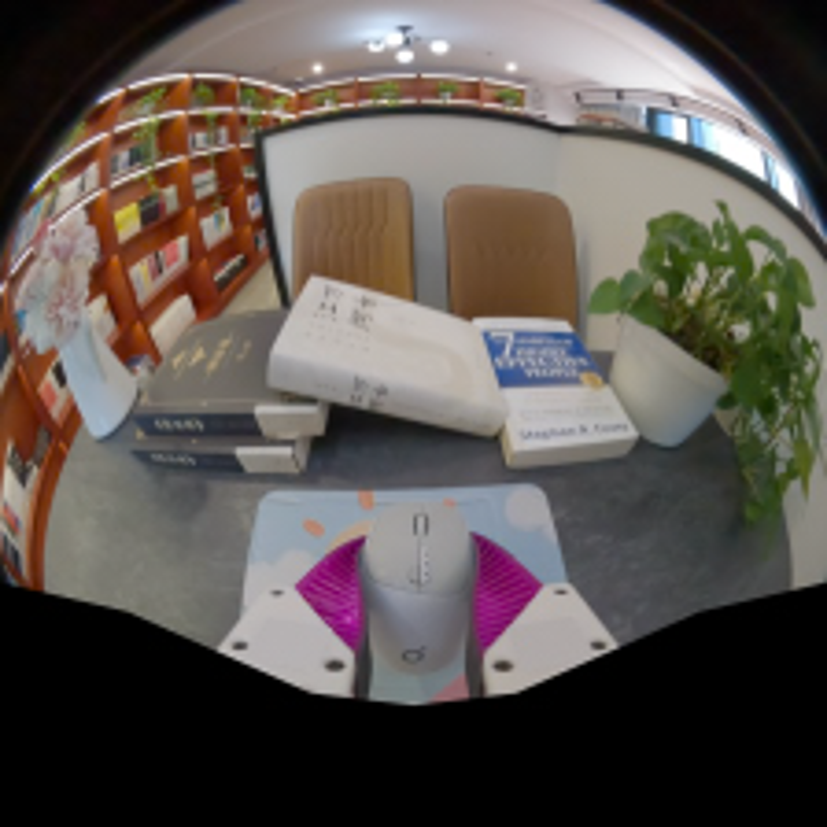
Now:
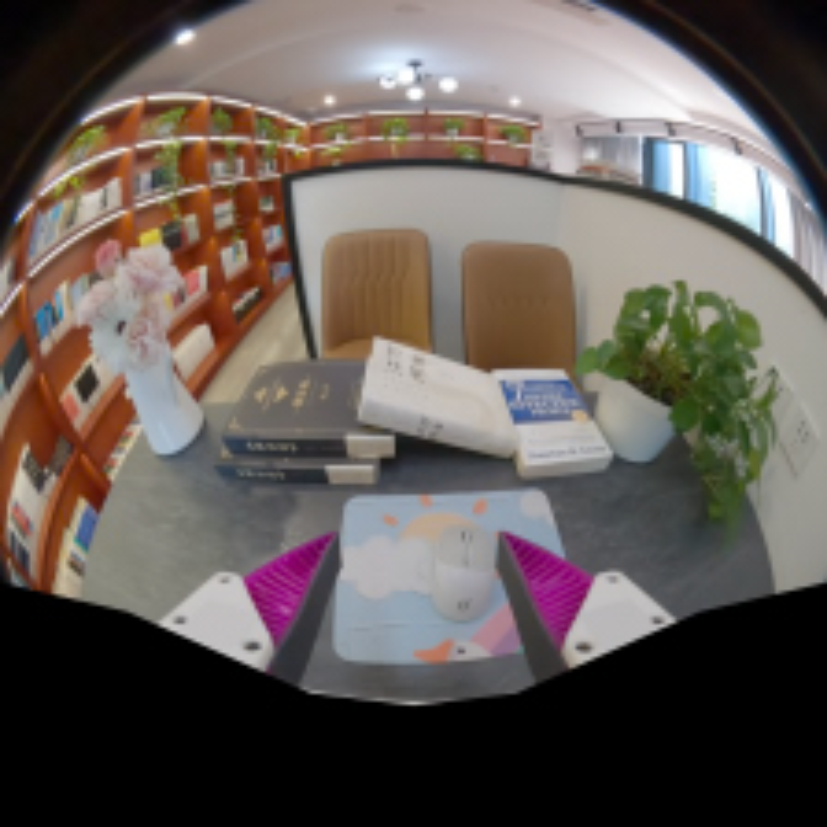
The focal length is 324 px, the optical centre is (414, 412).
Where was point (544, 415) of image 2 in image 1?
[543, 377]
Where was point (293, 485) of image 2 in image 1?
[207, 473]
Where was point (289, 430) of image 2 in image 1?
[195, 402]
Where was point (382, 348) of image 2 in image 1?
[316, 288]
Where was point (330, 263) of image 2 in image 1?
[301, 218]
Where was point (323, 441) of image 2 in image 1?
[230, 415]
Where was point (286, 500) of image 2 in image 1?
[197, 492]
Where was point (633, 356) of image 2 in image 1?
[667, 297]
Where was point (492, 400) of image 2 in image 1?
[470, 355]
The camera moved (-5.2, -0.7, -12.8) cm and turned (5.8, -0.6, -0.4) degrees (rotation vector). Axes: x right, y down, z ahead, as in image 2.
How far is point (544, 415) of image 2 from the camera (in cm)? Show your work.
Same point in image 1: (543, 377)
Lens distortion: small
With the camera's turn undone = (543, 377) rotated by (-5.8, 0.6, 0.4) degrees = (546, 411)
Disparity in y = 411 - 415 = -4 px, too small to triangulate
Depth by eye ≈ 45.2 cm
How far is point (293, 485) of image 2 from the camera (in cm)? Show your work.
Same point in image 1: (207, 473)
Lens distortion: too large to triangulate
Depth by eye ≈ 40.3 cm
